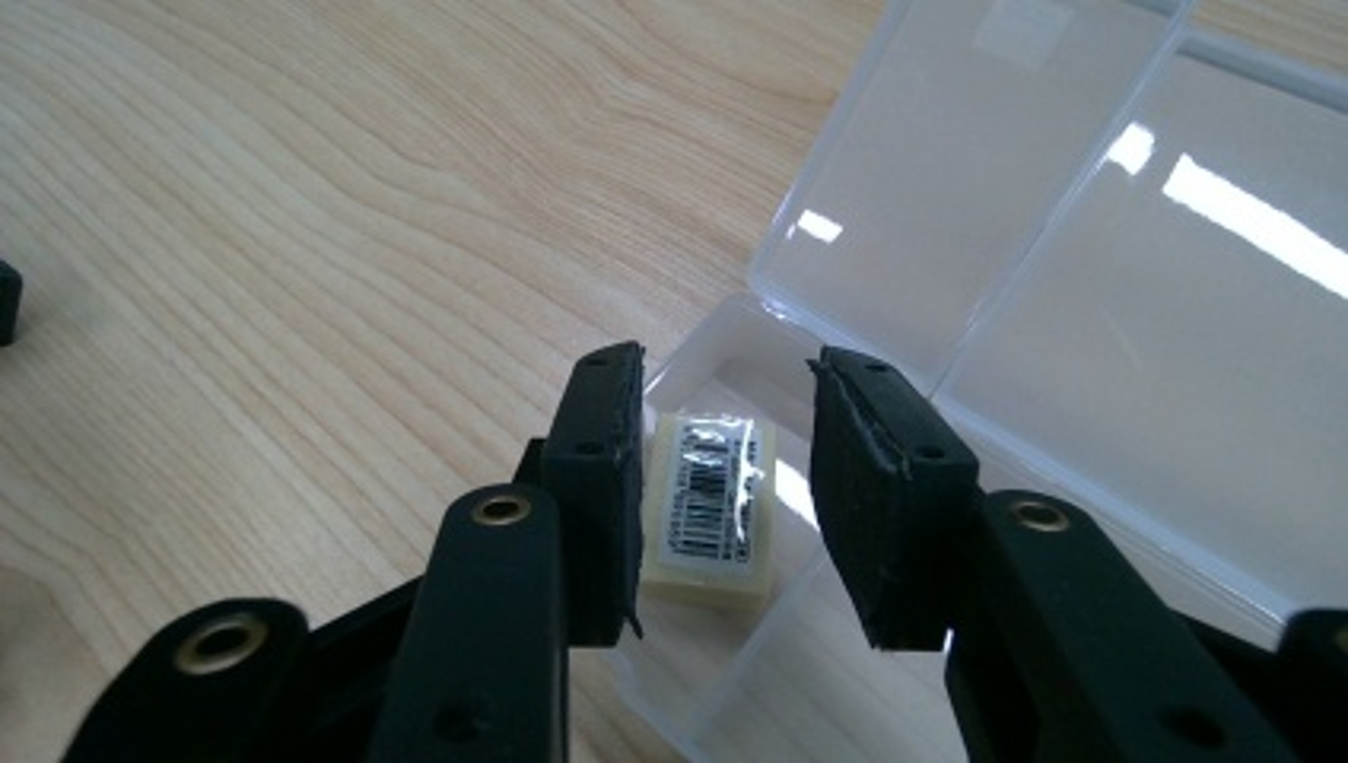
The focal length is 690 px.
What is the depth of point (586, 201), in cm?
17.9
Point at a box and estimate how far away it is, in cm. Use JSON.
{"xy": [1060, 230], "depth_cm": 11.7}
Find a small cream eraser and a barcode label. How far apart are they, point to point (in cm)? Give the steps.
Small cream eraser: at (710, 497), depth ≈ 12.2 cm
Barcode label: at (716, 443), depth ≈ 12.7 cm
Difference in the image plane ≈ 0.9 cm
Depth difference = 12.7 - 12.2 = 0.5 cm
Straight-line distance = √(difference in the image plane² + depth difference²) = √(0.9² + 0.5²) = 1.0 cm
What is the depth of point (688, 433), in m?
0.13
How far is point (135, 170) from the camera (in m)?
0.19
